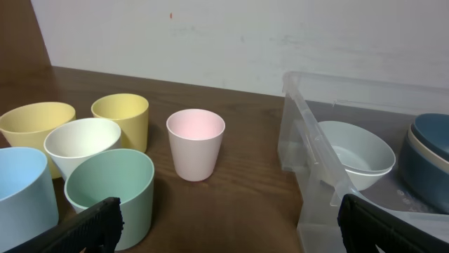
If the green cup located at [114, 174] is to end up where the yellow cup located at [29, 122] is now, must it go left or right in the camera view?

left

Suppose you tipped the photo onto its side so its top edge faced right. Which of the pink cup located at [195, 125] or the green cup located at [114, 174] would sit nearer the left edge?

the green cup

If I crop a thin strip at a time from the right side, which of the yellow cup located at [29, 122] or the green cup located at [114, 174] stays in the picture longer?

the yellow cup

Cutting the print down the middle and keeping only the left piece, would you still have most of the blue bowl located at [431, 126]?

no

